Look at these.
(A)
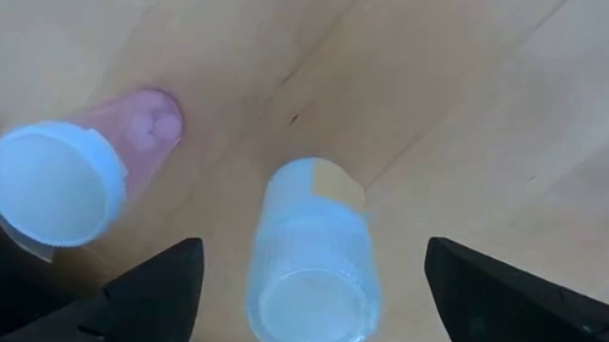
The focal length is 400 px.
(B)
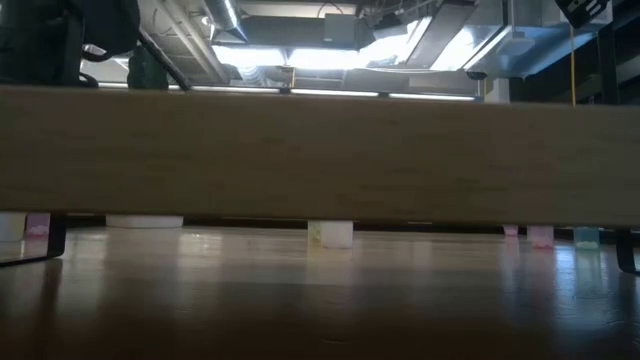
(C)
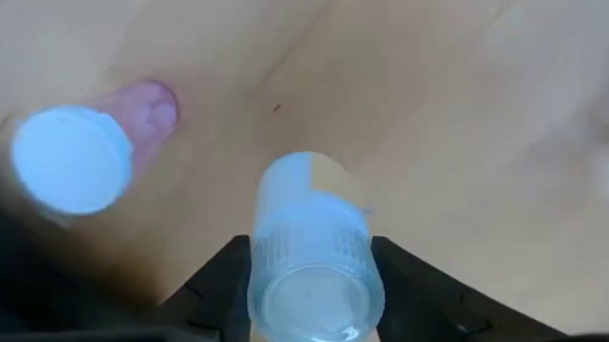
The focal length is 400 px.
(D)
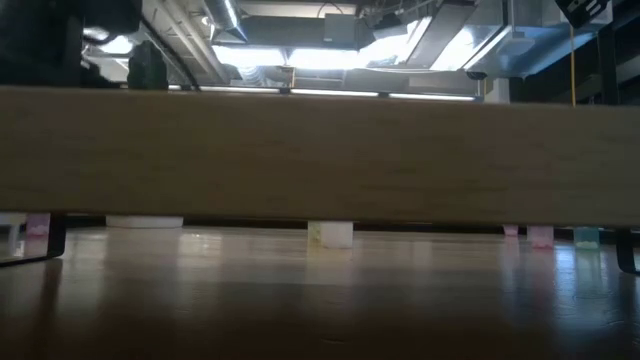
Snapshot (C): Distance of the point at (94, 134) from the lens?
Its depth is about 91mm.
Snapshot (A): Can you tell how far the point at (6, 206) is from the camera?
77mm.
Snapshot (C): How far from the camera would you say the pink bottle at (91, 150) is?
91mm from the camera.
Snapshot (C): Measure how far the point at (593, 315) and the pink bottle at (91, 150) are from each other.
Roughly 228mm in a straight line.
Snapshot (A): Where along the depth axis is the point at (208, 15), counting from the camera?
127mm.
